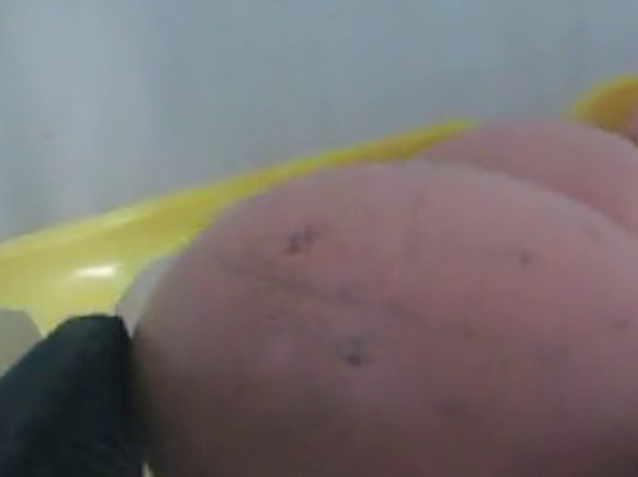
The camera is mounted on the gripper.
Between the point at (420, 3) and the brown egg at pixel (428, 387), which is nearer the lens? the brown egg at pixel (428, 387)
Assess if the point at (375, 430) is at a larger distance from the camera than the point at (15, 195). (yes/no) no
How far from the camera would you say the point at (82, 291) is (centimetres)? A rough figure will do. 16 centimetres
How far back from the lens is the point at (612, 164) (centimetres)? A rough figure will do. 14 centimetres
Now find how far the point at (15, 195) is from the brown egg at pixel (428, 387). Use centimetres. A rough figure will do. 11 centimetres
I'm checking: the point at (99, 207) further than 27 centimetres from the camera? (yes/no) no
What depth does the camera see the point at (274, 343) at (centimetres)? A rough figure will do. 10 centimetres
